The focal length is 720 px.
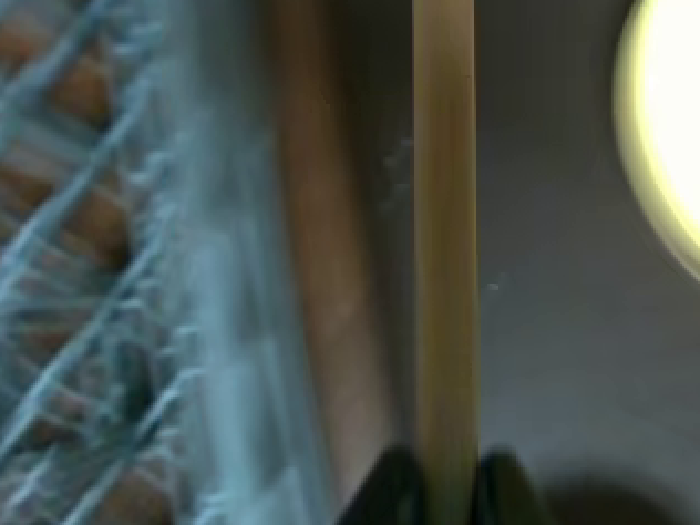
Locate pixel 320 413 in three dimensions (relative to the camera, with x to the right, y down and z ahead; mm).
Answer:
(-10, 58, 286)

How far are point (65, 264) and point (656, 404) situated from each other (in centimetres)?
23.5

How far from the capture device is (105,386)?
0.284 meters

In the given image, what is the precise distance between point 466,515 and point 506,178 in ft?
0.688

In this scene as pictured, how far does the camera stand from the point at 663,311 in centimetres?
27.6

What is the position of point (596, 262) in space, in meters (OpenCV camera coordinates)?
(0.100, 0.000, 0.280)

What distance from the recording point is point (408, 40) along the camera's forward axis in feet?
0.955

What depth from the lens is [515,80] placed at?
287mm

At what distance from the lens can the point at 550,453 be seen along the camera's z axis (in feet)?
0.910

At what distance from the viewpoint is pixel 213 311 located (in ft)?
0.932

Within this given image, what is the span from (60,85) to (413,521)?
0.860 feet

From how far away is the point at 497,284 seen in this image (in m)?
0.283

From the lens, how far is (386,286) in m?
0.287

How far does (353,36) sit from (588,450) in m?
0.191

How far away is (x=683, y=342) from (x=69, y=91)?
0.261m

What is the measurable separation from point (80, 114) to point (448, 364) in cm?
23.9

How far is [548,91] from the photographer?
0.286 meters

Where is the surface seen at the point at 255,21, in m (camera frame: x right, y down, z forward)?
(-0.038, -0.099, 0.298)
